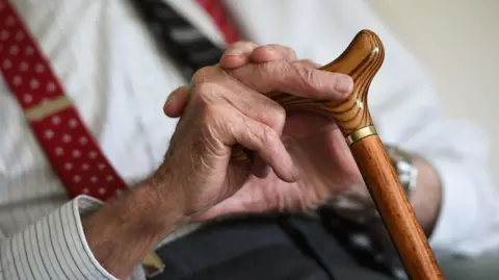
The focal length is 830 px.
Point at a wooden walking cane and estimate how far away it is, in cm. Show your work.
Location: (370, 153)
Edge pixels: (335, 61), (422, 278)
Size in the image = √((422 - 335)² + (278 - 61)²) = 234 px
Physical size ≈ 21.2 cm
Depth = focal length × physical size / size in the image = 830 × 21.2 / 234 = 75.2 cm
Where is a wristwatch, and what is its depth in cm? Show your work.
Location: (403, 167)
Edge pixels: (393, 146), (413, 188)
Size in the image = √((413 - 393)² + (188 - 146)²) = 47 px
Physical size ≈ 5.6 cm
Depth = focal length × physical size / size in the image = 830 × 5.6 / 47 = 98.9 cm
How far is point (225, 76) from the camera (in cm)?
80.3
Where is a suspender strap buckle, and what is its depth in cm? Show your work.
Location: (47, 108)
Edge pixels: (26, 116), (70, 100)
Size in the image = √((70 - 26)² + (116 - 100)²) = 47 px
Physical size ≈ 5.3 cm
Depth = focal length × physical size / size in the image = 830 × 5.3 / 47 = 93.6 cm
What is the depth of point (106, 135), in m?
0.955
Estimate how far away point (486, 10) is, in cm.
124.6
